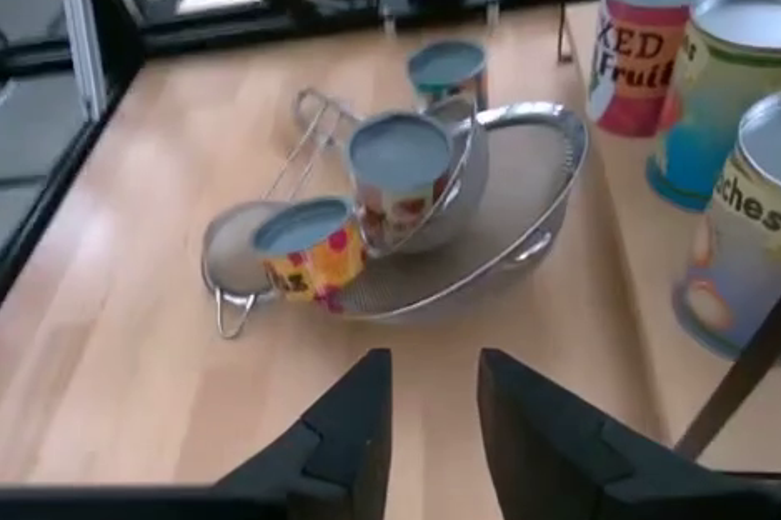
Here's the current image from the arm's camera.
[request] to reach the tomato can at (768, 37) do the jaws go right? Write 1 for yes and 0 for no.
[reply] 1
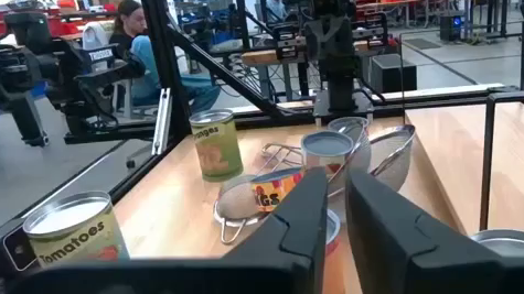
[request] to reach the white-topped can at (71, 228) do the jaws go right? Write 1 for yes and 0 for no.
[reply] 0
